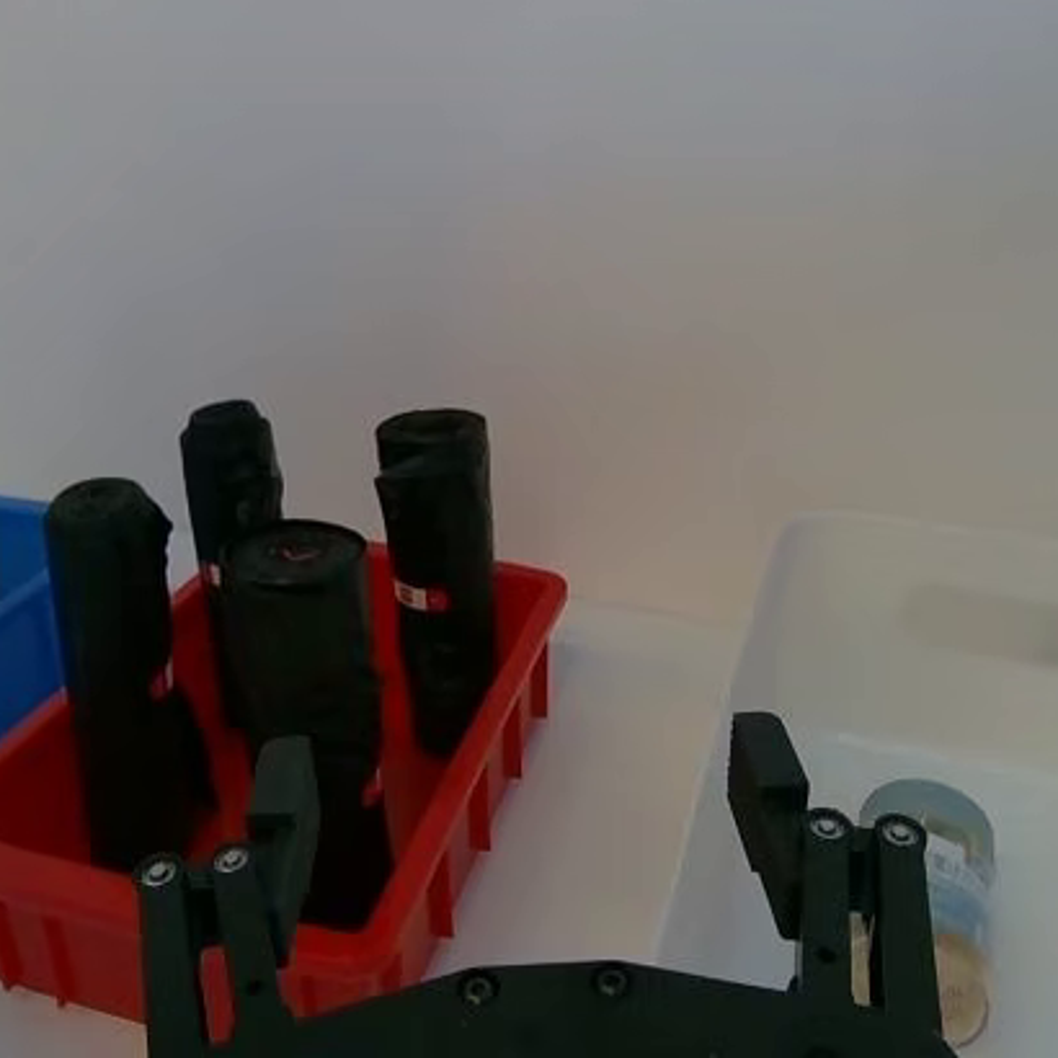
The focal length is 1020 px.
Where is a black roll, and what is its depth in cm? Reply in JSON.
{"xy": [432, 450], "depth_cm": 41.1}
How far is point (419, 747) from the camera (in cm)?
47.5
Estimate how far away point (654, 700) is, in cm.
51.6
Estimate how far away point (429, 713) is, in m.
0.459
